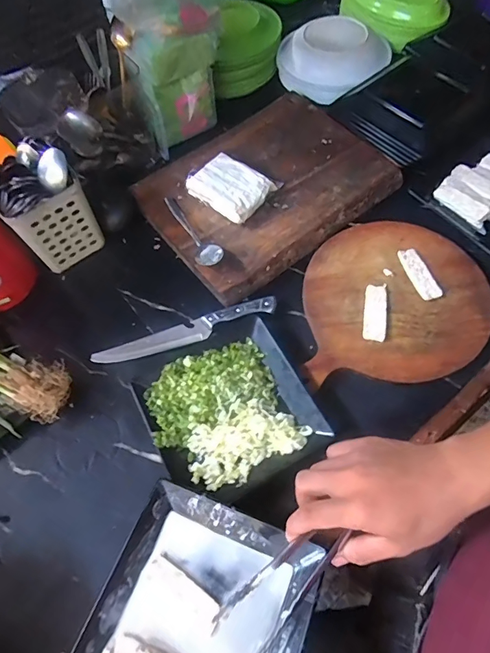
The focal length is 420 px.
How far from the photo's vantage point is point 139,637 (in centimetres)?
39.7

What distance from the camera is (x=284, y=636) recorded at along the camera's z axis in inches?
15.31

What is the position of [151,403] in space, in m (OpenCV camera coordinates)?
(-0.120, 0.099, 0.532)

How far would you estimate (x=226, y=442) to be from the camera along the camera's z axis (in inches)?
19.56

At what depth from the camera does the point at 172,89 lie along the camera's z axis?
2.279ft

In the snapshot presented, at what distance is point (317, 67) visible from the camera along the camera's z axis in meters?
0.81

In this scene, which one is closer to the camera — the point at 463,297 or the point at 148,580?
the point at 148,580

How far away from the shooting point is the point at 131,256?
0.67 meters

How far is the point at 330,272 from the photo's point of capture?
618mm

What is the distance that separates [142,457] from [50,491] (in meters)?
0.12

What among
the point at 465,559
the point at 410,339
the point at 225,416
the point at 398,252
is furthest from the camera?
the point at 398,252

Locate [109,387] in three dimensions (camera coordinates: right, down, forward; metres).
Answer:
(-0.187, 0.084, 0.576)

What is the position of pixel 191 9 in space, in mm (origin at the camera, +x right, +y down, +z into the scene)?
(-83, -495, 650)

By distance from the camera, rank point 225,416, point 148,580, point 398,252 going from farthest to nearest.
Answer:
point 398,252 > point 225,416 > point 148,580

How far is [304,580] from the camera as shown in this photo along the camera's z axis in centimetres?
40.9

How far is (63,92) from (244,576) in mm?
686

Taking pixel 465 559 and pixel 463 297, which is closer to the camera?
pixel 465 559

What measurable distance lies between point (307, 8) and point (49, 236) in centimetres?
86.3

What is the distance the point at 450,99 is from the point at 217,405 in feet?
2.12

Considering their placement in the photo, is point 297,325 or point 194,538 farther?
point 297,325

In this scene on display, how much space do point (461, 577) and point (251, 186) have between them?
1.809 ft

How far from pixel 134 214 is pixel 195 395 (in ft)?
1.09

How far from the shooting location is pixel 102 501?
1.676ft
